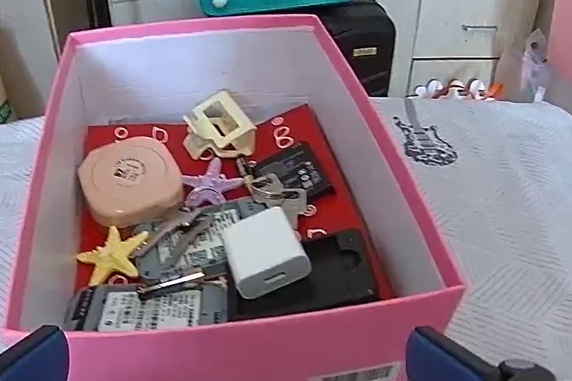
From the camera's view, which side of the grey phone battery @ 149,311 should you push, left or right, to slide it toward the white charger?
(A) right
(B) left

B

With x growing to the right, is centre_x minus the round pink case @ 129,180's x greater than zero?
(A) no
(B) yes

B

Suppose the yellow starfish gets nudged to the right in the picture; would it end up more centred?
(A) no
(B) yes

B

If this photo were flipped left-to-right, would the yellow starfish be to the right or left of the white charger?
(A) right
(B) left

A

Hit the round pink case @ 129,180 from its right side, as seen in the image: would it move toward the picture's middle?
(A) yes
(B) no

B

